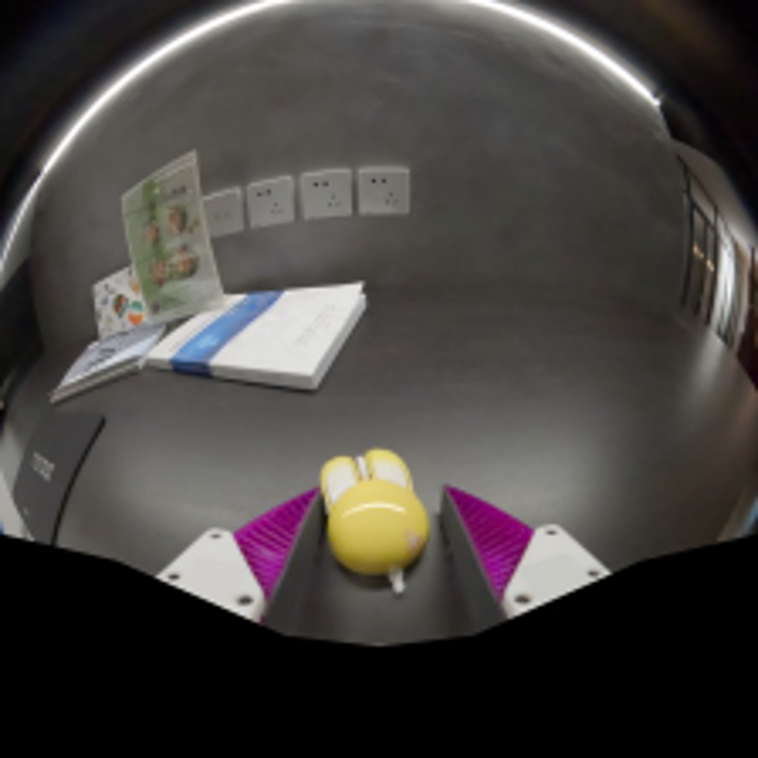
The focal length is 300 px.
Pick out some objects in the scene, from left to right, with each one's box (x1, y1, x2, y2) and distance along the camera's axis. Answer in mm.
white book: [149, 284, 365, 389]; 347 mm
white wall socket: [203, 190, 244, 237]; 439 mm
white wall socket: [247, 176, 294, 230]; 435 mm
white wall socket: [301, 169, 352, 220]; 438 mm
yellow bunny toy: [321, 450, 430, 592]; 139 mm
white wall socket: [359, 166, 409, 217]; 438 mm

